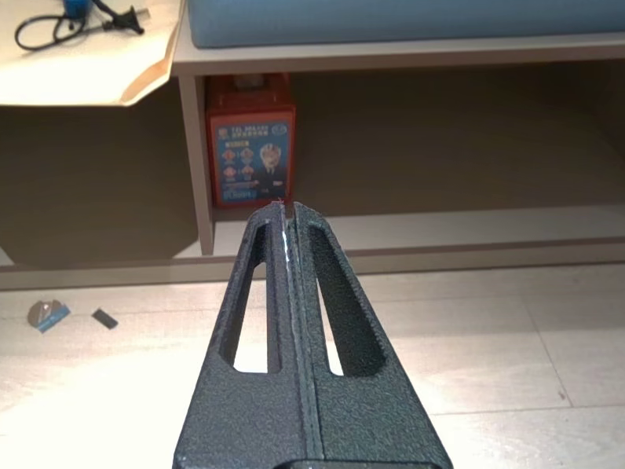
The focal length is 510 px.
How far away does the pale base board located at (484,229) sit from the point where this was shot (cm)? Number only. 91.0
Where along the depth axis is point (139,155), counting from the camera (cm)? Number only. 95.2
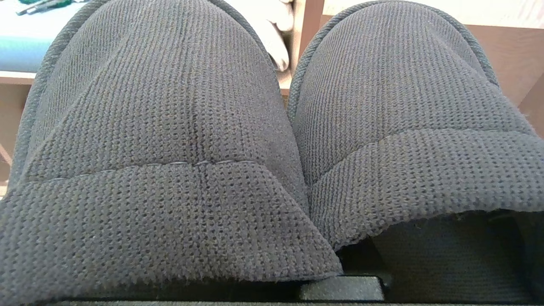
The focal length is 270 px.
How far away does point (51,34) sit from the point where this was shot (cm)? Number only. 59.1
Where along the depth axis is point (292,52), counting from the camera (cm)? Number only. 68.5
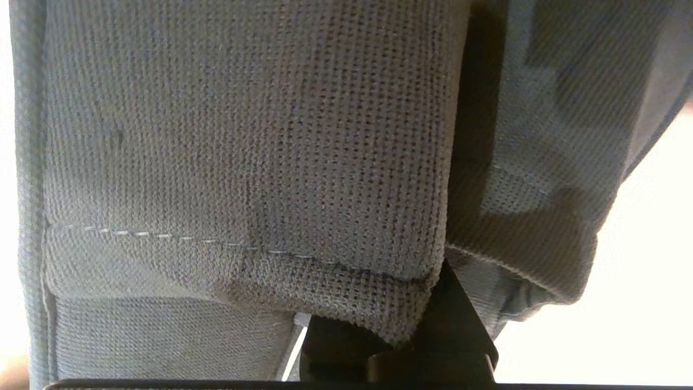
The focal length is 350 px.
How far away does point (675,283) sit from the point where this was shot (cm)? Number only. 25.4
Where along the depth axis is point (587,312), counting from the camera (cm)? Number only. 27.9
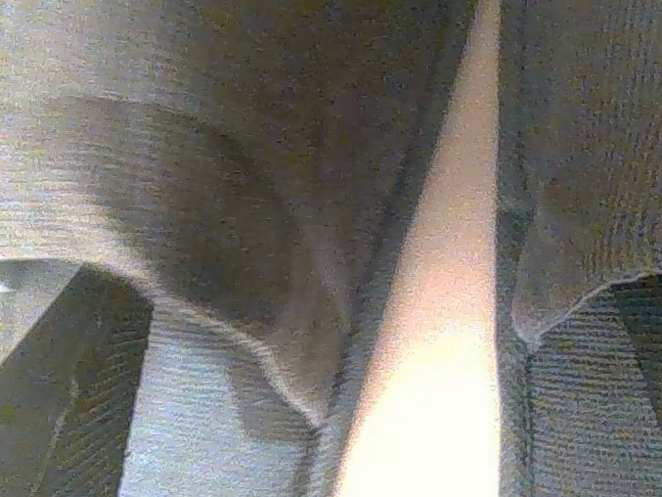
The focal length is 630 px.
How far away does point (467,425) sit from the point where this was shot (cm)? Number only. 14.2
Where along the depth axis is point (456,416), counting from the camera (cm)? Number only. 14.3
